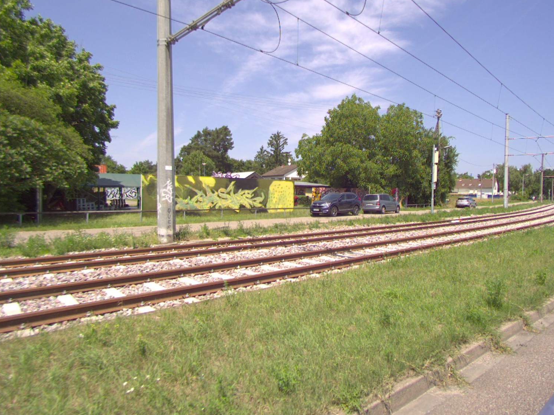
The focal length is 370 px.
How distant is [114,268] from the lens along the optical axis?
745cm

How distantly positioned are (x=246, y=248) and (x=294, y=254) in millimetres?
1831

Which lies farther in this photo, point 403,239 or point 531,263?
point 403,239

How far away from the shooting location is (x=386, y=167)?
43019mm

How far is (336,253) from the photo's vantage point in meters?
9.73

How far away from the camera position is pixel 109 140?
3076 centimetres

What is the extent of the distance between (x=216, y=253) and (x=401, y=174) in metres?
37.1

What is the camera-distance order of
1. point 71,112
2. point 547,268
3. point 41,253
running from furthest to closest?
point 71,112
point 41,253
point 547,268

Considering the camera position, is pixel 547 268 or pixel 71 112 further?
pixel 71 112

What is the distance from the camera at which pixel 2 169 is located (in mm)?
14504

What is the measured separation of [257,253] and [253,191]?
76.9 feet

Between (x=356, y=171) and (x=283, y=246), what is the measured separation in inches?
1236

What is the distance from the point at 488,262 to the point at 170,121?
9.13 meters

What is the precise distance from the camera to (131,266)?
25.0ft

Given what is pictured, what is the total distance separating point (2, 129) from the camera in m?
14.3

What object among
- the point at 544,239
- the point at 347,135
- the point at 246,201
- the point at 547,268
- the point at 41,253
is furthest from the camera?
the point at 347,135

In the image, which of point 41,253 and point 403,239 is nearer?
point 41,253

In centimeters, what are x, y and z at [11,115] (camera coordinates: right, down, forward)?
(-1120, -375, 1552)

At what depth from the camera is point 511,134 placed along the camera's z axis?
38958 mm

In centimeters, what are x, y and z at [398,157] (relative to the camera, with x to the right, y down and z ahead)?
(1474, -588, 4424)

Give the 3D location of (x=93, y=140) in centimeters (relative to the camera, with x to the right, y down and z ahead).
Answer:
(-1480, -522, 2970)

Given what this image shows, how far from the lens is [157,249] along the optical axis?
32.9 ft

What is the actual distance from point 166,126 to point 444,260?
846 centimetres
